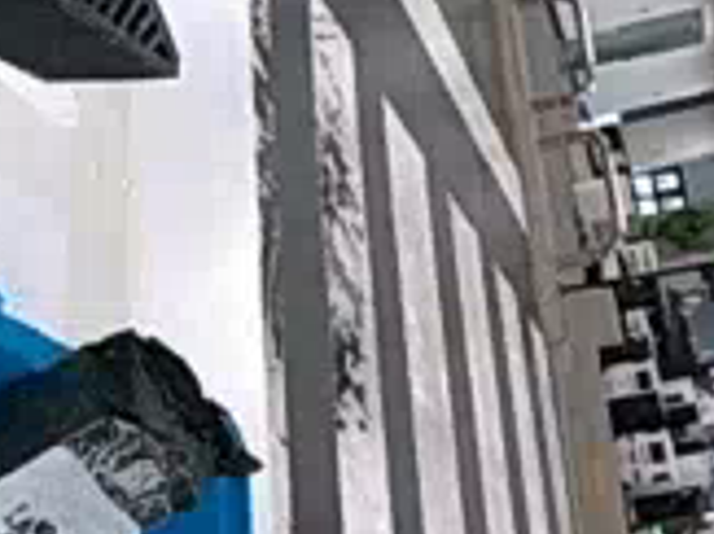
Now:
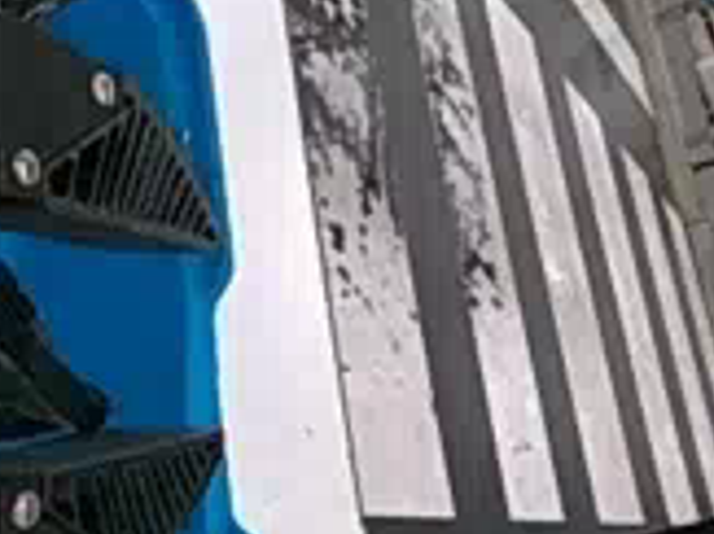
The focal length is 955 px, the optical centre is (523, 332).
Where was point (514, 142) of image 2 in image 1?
[397, 266]
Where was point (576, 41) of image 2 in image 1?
[463, 159]
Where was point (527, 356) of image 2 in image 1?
[385, 479]
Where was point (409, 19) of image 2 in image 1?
[312, 142]
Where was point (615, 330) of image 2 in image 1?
[471, 450]
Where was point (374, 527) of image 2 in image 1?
out of view
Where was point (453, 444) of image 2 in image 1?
out of view
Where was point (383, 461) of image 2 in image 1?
out of view
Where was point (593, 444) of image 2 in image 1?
out of view
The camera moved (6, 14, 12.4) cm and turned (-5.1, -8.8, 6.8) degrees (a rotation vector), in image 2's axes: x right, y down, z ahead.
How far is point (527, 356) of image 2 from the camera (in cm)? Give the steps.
In image 1: (385, 479)
Lens distortion: small
Without the rotation = (385, 479) rotated by (5.1, 8.8, -6.8) degrees = (546, 398)
Disparity in y = 398 - 356 = 42 px
Pixels from centre = 398 - 332 = 66 px
Depth = (focal length * move down - pixels from centre * move ahead) / disparity = (955 * 14 - 66 * 12.4) / 42 = (13370 - 818.4) / 42 = 12551.6 / 42 = 298.8 cm
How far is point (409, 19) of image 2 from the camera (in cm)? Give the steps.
In image 1: (312, 142)
Lens distortion: small
Without the rotation = (312, 142) rotated by (5.1, 8.8, -6.8) degrees = (433, 75)
Disparity in y = 75 - 19 = 56 px
Pixels from centre = 75 - 332 = -257 px
Depth = (focal length * move down - pixels from centre * move ahead) / disparity = (955 * 14 - (-257) * 12.4) / 56 = (13370 - (-3186.8)) / 56 = 16556.8 / 56 = 295.7 cm
